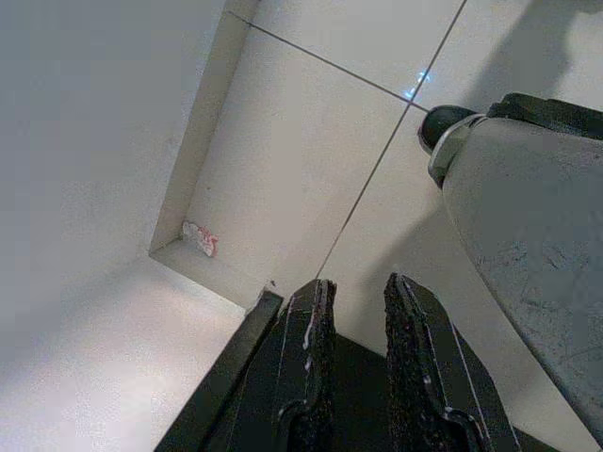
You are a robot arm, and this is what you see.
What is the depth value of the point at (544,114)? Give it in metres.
about 0.175 m
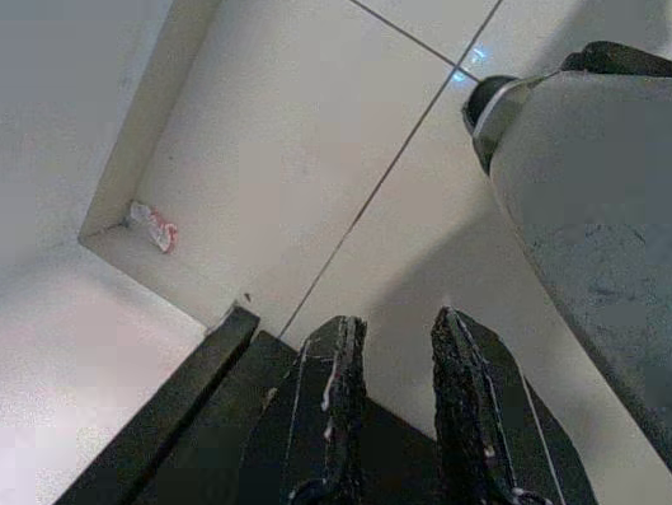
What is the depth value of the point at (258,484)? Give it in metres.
about 0.067 m
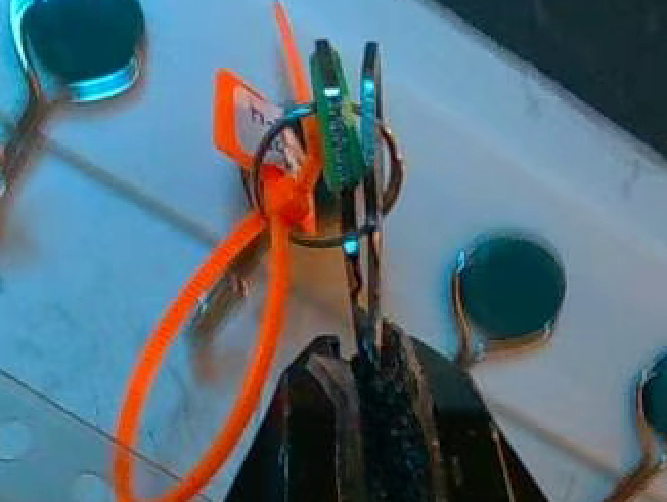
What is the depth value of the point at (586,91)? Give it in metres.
about 0.176 m
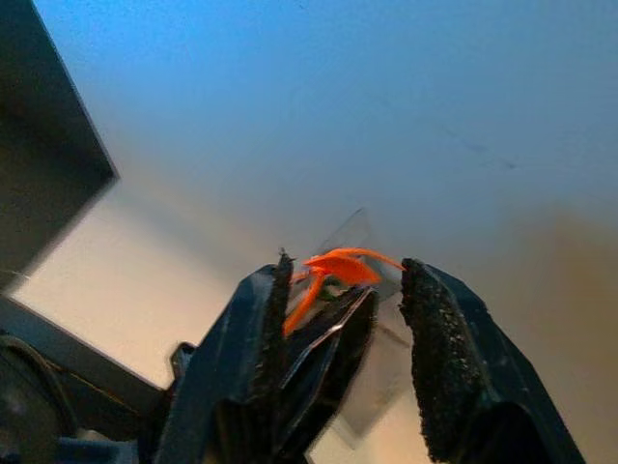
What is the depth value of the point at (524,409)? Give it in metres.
about 0.064 m
